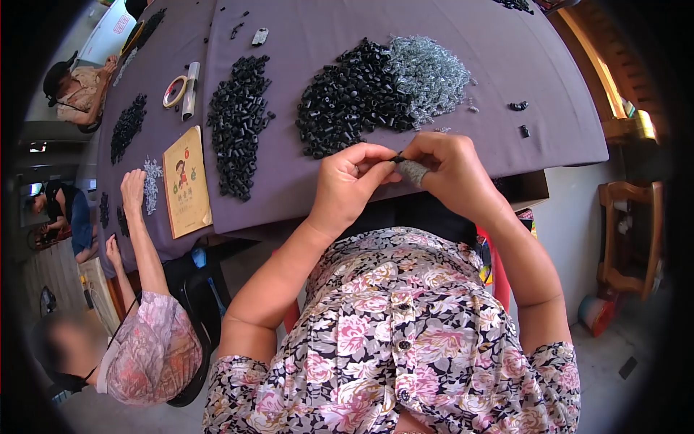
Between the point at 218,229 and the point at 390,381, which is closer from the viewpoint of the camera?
the point at 390,381

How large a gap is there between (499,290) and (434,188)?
0.880 feet

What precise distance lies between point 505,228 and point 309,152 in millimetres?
273

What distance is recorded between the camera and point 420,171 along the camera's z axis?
0.747ft

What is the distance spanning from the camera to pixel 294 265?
10.61 inches

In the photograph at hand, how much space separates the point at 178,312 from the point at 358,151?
26.15 inches

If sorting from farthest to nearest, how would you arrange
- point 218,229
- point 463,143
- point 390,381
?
point 218,229 → point 463,143 → point 390,381

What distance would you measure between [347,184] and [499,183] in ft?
2.775

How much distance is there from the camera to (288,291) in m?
0.286

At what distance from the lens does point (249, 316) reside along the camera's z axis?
274mm

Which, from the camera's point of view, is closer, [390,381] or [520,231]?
[390,381]

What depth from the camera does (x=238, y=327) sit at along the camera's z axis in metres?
0.262

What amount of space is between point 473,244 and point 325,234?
302 millimetres

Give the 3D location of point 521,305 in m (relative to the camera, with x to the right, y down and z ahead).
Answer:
(0.275, 0.118, 0.248)

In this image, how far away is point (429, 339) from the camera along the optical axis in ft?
0.568

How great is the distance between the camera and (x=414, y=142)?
8.83 inches

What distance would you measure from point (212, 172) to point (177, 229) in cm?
17.0

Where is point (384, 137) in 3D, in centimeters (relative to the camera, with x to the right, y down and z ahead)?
(5.7, -13.1, 29.3)

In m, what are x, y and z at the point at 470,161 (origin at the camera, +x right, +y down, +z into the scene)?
(0.124, -0.067, 0.185)

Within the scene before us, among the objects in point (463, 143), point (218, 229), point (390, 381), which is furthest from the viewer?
point (218, 229)

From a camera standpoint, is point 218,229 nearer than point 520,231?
No

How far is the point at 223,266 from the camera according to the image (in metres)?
0.690

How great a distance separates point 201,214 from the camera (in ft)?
1.197
